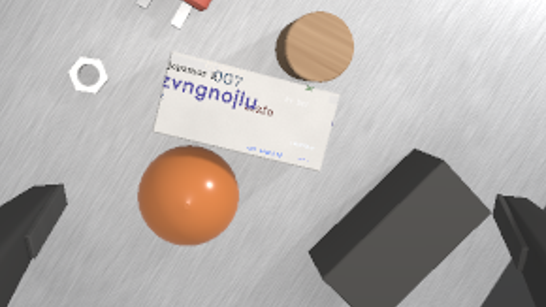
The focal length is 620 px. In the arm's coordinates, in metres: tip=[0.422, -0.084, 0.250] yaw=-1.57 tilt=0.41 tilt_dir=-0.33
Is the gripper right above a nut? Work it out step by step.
Nut: at (78, 74)
Spot straight below the gripper: (239, 119)
Gap right in the image ~ -0.091 m
Gap up in the image ~ 0.021 m
Image right, in the arm's axes = (cos(yaw), sin(yaw)) = (cos(-1.57), sin(-1.57)) = (0.001, -1.000)
Image up, in the arm's axes = (-sin(yaw), cos(yaw)) = (1.000, 0.001)
Move = gap right * image right + gap up * image up = -0.091 * (0.001, -1.000) + 0.021 * (1.000, 0.001) = (0.021, 0.091) m
Goal = tip + move = (0.422, -0.084) + (0.021, 0.091) = (0.443, 0.007) m
Length of the move = sqrt(0.021**2 + 0.091**2) = 0.093 m
Lined up (within 0.02 m)? 0.093 >= 0.02, so no
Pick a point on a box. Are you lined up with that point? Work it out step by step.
Box: at (245, 112)
Spot straight below the gripper: (239, 119)
Gap right in the image ~ 0.004 m
Gap up in the image ~ 0.004 m
Image right, in the arm's axes = (cos(yaw), sin(yaw)) = (cos(-1.57), sin(-1.57)) = (0.001, -1.000)
Image up, in the arm's axes = (-sin(yaw), cos(yaw)) = (1.000, 0.001)
Move = gap right * image right + gap up * image up = 0.004 * (0.001, -1.000) + 0.004 * (1.000, 0.001) = (0.004, -0.004) m
Goal = tip + move = (0.422, -0.084) + (0.004, -0.004) = (0.426, -0.088) m
Length of the move = sqrt(0.004**2 + (-0.004)**2) = 0.006 m
Lined up (within 0.02 m)? 0.006 < 0.02, so yes
